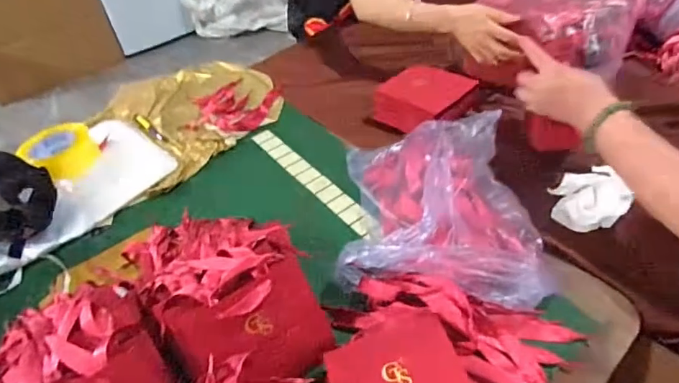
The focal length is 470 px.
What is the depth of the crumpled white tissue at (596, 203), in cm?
67.0
